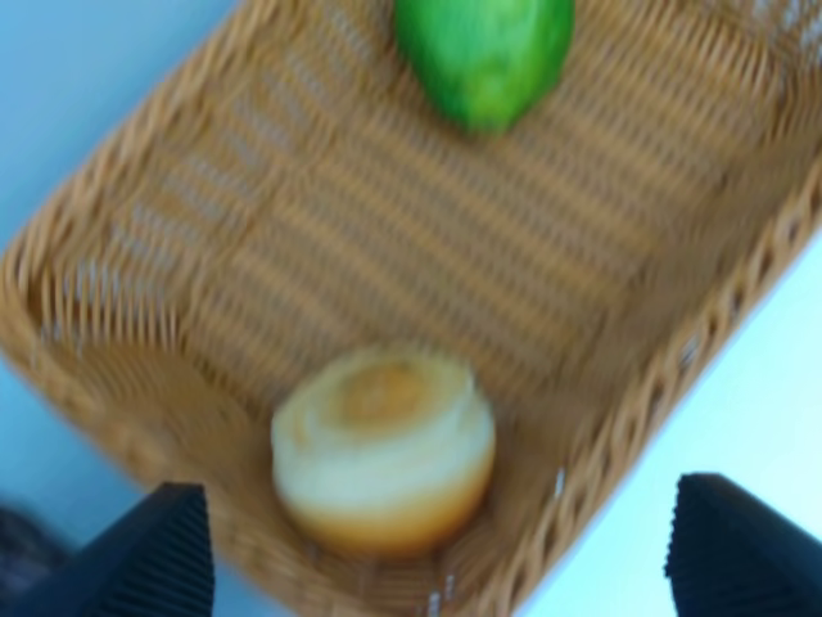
Q1. gripper aperture needed for the round pale peach-like fruit located at (384, 449)? Reply in plain English.
A1. The estimated width of the round pale peach-like fruit located at (384, 449) is 6.9 cm.

Q2. What's the distance to the glossy green fruit located at (484, 52) from the camera position? Reply in plain English.
A2. The glossy green fruit located at (484, 52) sits 25.1 cm from the camera.

